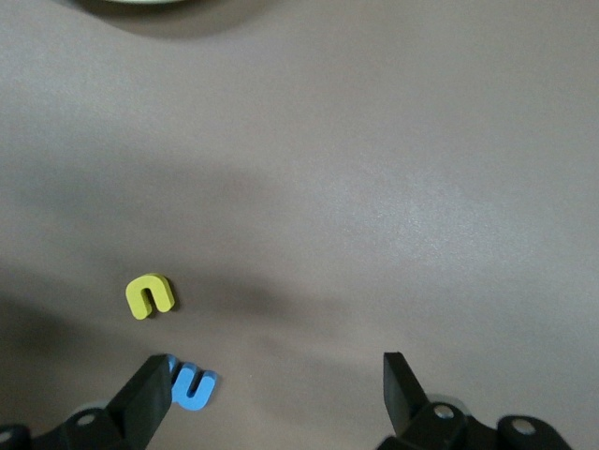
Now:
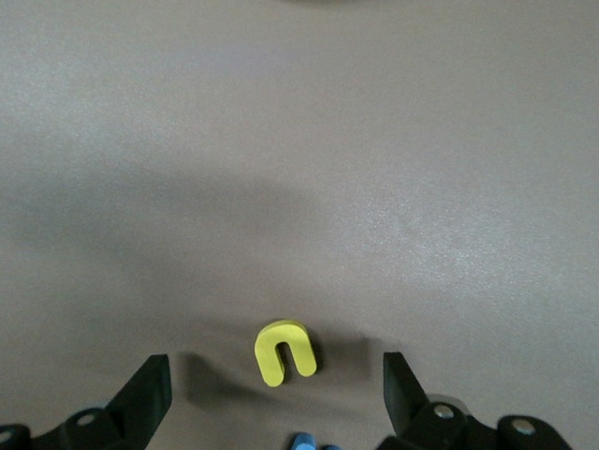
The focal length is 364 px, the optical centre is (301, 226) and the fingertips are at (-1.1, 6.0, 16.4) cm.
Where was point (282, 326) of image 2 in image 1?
[146, 276]
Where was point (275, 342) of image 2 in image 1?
[140, 288]
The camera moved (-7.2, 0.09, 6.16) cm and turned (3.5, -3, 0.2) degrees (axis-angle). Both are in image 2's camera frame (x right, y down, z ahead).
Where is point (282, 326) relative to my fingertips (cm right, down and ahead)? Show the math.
Same point in image 1: (146, 276)
Lens distortion: small
With the camera's turn undone = (146, 276) rotated by (-3.5, 3, -0.2) degrees = (167, 298)
Shift in x = 167 - 282 = -115 px
Pixels from centre = 167 - 301 = -134 px
Depth = (focal length * move right - pixels from centre * move ahead) / shift = (364 * (-7.2) - (-134) * 6.16) / (-115) = (-2620.8 - (-825.44)) / (-115) = -1795.36 / (-115) = 15.6 cm
Right of the camera = (x - centre x) * depth / focal length = (282 - 301) * 15.6 / 364 = -0.8 cm
Down from the camera = (y - centre y) * depth / focal length = (326 - 226) * 15.6 / 364 = 4.3 cm
From the fingertips = (right, down, depth) - fingertips = (-0.8, 4.3, 15.6) - (-1.1, 6.0, 16.4) = (0.3, -1.7, -0.8) cm
Between the fingers? maybe
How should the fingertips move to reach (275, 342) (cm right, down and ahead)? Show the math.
Same point in image 1: (140, 288)
Lens distortion: small
With the camera's turn undone = (140, 288) rotated by (-3.5, 3, -0.2) degrees = (161, 310)
Shift in x = 161 - 275 = -114 px
Pixels from centre = 161 - 301 = -140 px
Depth = (focal length * move right - pixels from centre * move ahead) / shift = (364 * (-7.2) - (-140) * 6.16) / (-114) = (-2620.8 - (-862.4)) / (-114) = -1758.4 / (-114) = 15.4 cm
Right of the camera = (x - centre x) * depth / focal length = (275 - 301) * 15.4 / 364 = -1.1 cm
Down from the camera = (y - centre y) * depth / focal length = (342 - 226) * 15.4 / 364 = 4.9 cm
From the fingertips = (right, down, depth) - fingertips = (-1.1, 4.9, 15.4) - (-1.1, 6.0, 16.4) = (0.0, -1.1, -1.0) cm
Between the fingers? maybe
